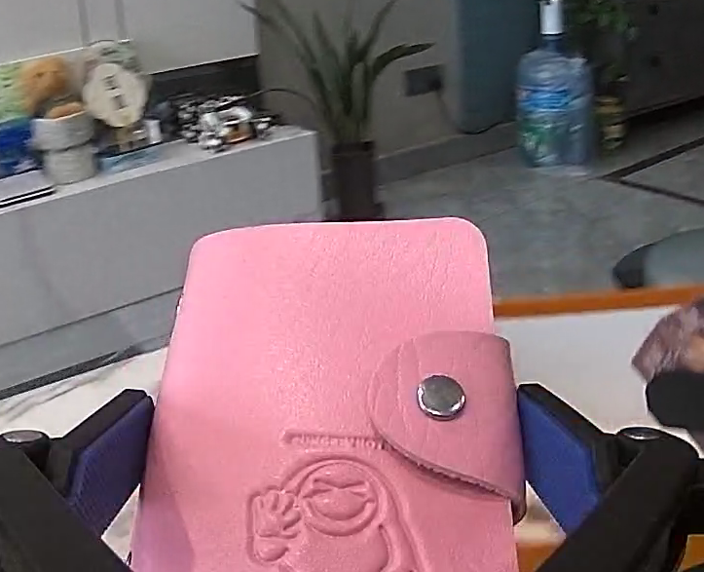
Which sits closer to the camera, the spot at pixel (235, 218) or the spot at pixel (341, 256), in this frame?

the spot at pixel (341, 256)

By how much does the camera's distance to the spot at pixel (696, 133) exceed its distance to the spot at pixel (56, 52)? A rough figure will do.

~109 centimeters

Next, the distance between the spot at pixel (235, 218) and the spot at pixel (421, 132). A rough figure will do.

~91 centimeters

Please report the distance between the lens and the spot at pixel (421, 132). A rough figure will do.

~241 centimeters

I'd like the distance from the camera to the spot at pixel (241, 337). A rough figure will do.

~15 centimeters

